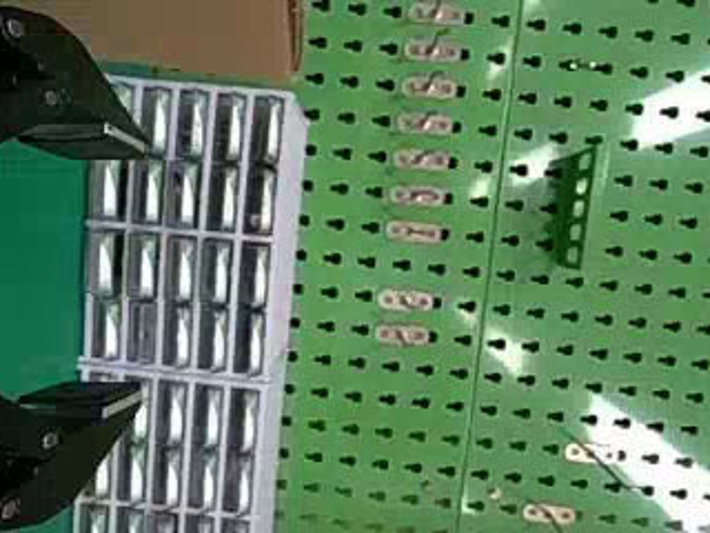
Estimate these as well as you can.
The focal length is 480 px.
Verify: the spot at pixel <14, 385> has smaller depth from the camera than the spot at pixel <396, 458>.
a: No
b: Yes
b
depth check: the spot at pixel <429, 58> beyond the spot at pixel <14, 287>?
a: No
b: Yes
b
Depth estimate for the spot at pixel <282, 369>, please.
a: 38 centimetres
b: 75 centimetres
b
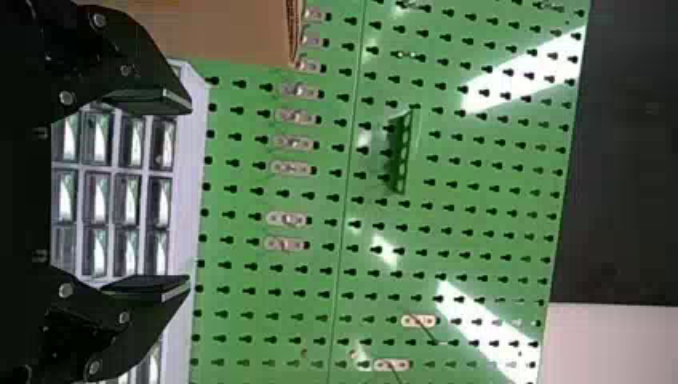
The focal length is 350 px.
depth check: the spot at pixel <333, 296> beyond the spot at pixel <621, 303>?
a: No
b: Yes
a
Depth estimate for the spot at pixel <234, 223>, please.
a: 29 centimetres
b: 74 centimetres
c: 46 centimetres
d: 119 centimetres
b
